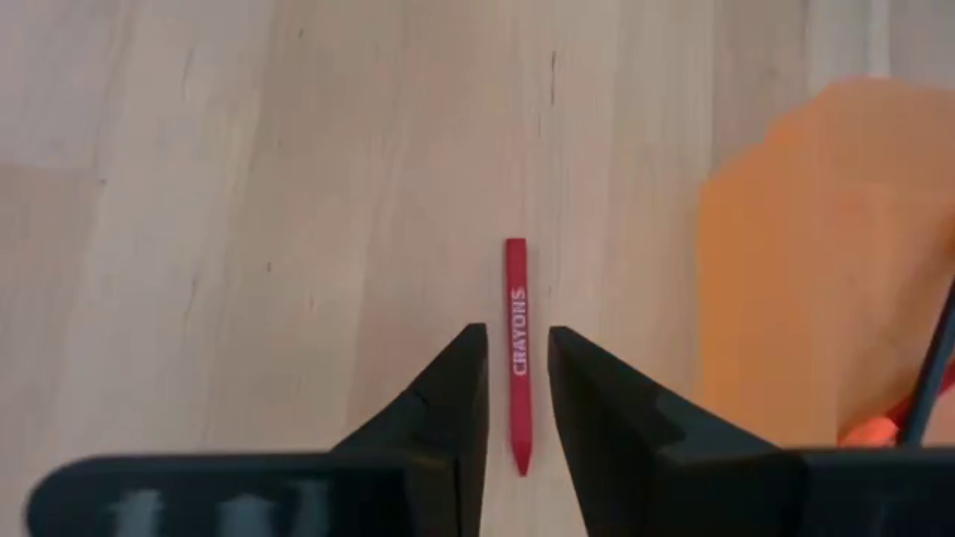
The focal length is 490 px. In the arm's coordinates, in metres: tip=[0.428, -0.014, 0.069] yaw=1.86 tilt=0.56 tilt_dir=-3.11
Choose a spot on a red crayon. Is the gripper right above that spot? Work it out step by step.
Red crayon: pixel (517, 299)
Spot straight below the gripper: (476, 351)
Offset right in the picture ≈ 0.015 m
Offset up in the picture ≈ 0.019 m
Picture right, in the arm's axes = (cos(yaw), sin(yaw)) = (cos(1.86), sin(1.86)) = (-0.285, 0.958)
Picture up, in the arm's axes = (-sin(yaw), cos(yaw)) = (-0.958, -0.285)
Move = offset right · picture right + offset up · picture up = 0.015 · (-0.285, 0.958) + 0.019 · (-0.958, -0.285) = (-0.022, 0.009) m
Goal = tip + move = (0.428, -0.014) + (-0.022, 0.009) = (0.406, -0.005) m
Length of the move = √((-0.022)² + 0.009²) = 0.024 m
Lined up (within 0.02 m)? 0.024 ≥ 0.02, so no
